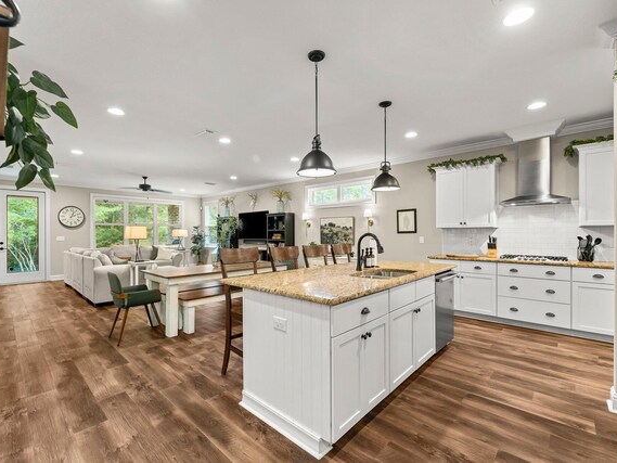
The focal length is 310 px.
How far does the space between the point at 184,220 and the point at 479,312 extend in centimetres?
939

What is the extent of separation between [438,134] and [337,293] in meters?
3.57

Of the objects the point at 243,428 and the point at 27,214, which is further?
the point at 27,214

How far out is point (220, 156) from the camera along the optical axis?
5.53 meters

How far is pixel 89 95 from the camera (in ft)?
10.1

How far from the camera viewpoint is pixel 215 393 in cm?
246

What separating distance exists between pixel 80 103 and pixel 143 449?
11.0ft

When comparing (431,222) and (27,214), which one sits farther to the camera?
(27,214)

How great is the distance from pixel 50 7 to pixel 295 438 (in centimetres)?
312

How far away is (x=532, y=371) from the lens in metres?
2.91

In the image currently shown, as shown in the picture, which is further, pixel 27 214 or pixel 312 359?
pixel 27 214

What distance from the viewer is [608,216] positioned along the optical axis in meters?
3.77

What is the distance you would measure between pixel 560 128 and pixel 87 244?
10.7 meters

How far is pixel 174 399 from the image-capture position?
7.72ft

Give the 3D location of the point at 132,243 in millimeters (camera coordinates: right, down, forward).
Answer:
(-5421, 366, 9292)

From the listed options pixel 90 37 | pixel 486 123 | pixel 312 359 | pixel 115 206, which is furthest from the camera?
pixel 115 206

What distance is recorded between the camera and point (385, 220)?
19.8 feet

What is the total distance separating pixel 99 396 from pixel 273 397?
146 cm

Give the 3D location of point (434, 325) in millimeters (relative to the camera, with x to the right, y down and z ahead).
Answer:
(1219, 918, 3041)

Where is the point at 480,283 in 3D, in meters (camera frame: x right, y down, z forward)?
(2.41, 0.73, 4.40)

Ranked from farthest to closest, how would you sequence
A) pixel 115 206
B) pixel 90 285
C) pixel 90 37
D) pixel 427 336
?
pixel 115 206 > pixel 90 285 > pixel 427 336 > pixel 90 37

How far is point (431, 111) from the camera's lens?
11.9ft

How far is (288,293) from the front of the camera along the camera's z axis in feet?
6.13
